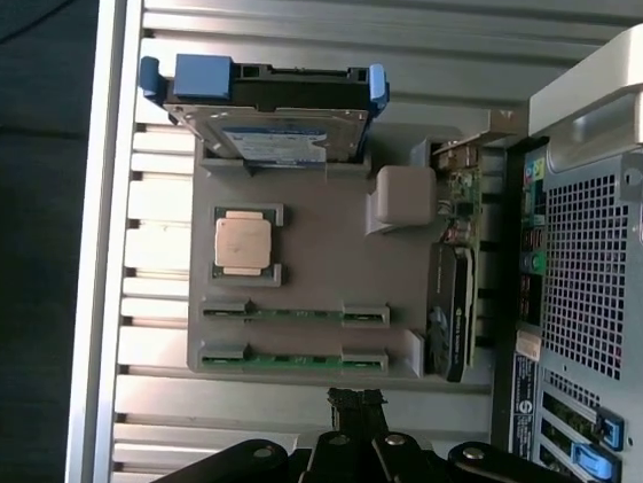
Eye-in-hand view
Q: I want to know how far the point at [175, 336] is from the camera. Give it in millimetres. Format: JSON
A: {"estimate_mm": 372}
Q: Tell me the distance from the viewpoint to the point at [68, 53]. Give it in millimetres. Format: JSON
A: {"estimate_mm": 1247}
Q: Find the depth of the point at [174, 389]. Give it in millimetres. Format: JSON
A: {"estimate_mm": 371}
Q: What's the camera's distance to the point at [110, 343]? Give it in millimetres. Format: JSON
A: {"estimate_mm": 373}
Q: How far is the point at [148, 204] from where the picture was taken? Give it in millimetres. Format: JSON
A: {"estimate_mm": 376}
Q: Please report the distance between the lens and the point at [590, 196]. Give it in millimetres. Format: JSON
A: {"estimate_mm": 264}
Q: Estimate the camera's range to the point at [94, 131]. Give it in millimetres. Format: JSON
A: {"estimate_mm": 377}
